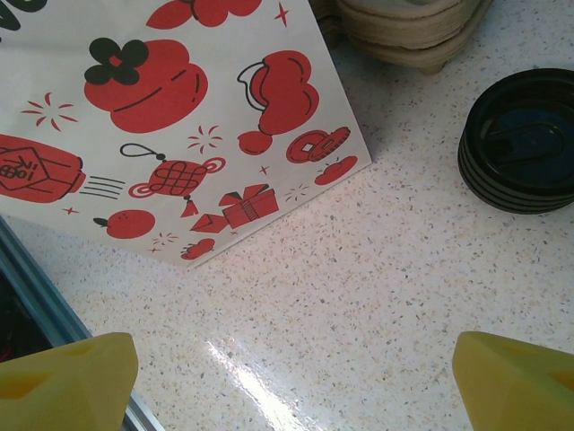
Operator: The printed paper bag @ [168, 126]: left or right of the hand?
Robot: Left
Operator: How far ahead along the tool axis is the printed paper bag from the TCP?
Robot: ~0.131 metres
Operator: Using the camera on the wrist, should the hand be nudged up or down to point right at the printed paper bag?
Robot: Up
